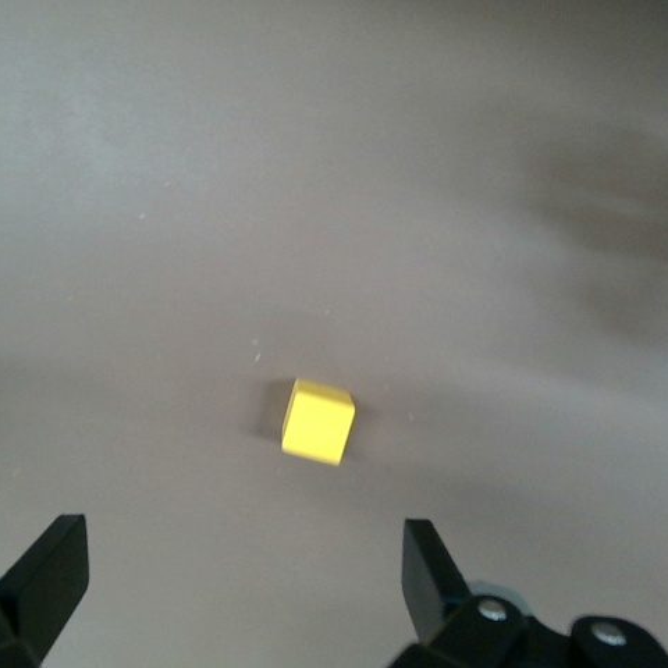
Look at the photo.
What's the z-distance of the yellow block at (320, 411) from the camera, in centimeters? Close to 43.1 cm.
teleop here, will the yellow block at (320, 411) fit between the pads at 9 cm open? Yes
